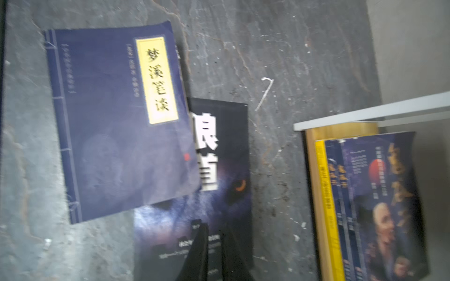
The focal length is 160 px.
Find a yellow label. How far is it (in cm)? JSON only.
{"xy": [157, 84], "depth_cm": 17.4}
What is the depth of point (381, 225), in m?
0.218
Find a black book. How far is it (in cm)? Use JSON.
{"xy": [226, 170], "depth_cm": 21.0}
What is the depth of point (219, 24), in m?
0.247
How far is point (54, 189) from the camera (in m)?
0.155
